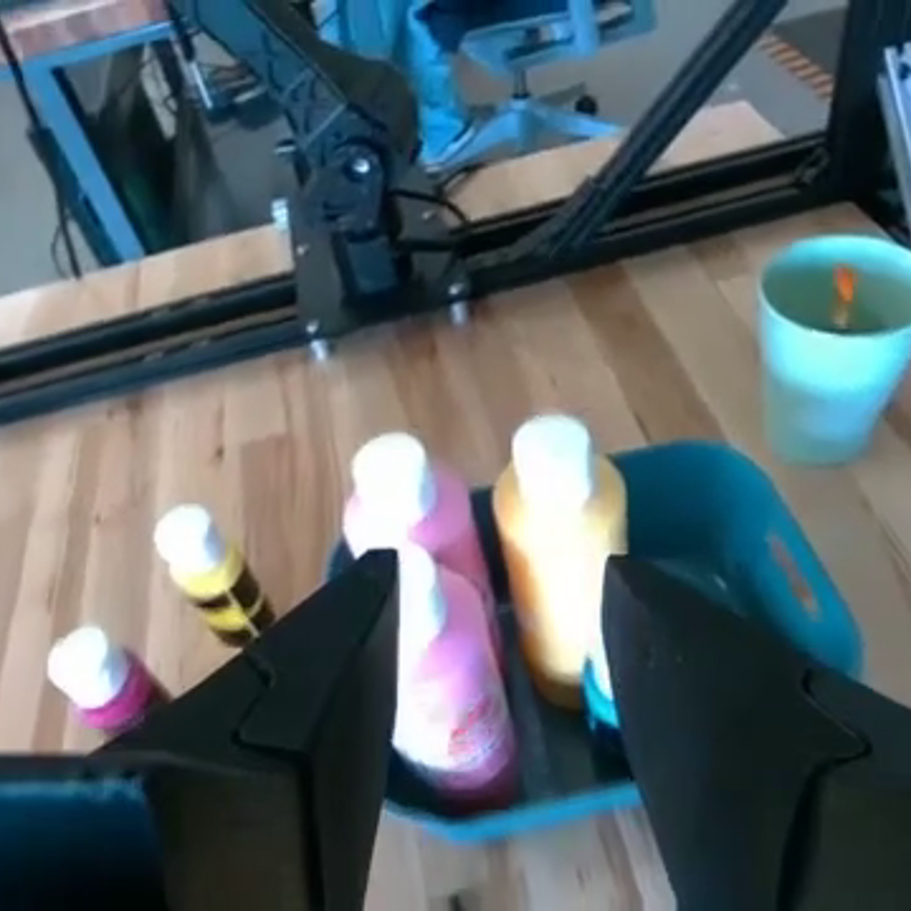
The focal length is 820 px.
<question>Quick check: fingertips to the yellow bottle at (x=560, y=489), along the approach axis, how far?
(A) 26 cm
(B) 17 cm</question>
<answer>B</answer>
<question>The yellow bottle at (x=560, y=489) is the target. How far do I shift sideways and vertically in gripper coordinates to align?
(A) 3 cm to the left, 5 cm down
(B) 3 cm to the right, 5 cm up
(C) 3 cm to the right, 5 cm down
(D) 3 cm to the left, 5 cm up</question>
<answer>C</answer>
